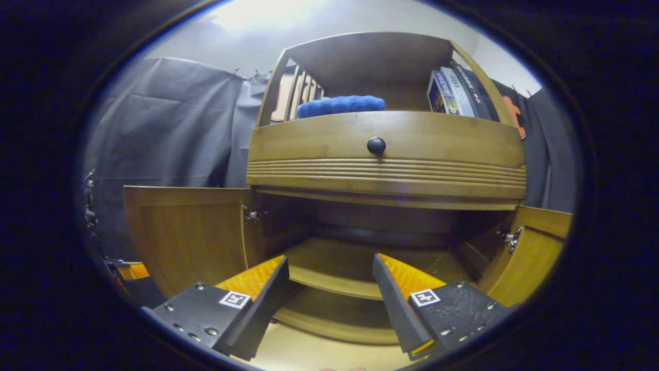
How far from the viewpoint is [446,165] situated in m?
0.184

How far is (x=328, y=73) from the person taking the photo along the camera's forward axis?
0.552 meters

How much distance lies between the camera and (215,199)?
25.9cm

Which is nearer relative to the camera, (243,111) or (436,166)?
(436,166)

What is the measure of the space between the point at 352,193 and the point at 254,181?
0.656ft

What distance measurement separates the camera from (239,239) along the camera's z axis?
31.1cm

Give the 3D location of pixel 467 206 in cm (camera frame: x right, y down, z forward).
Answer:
(19.2, 2.8, 17.2)

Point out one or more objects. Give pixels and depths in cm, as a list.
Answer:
- shoe cabinet (385, 170): 21.7 cm

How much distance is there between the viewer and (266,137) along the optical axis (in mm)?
302

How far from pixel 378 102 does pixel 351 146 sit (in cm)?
12.4

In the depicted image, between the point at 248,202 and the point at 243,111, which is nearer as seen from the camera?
the point at 248,202

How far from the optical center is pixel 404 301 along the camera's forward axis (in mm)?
67

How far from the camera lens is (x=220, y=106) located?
1.967 feet

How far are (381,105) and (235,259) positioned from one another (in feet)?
1.531

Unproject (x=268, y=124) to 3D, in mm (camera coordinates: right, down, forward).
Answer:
(-153, -181, 356)

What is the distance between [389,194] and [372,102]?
0.193 meters

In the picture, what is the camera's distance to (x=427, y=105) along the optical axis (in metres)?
0.500

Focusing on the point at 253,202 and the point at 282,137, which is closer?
the point at 282,137
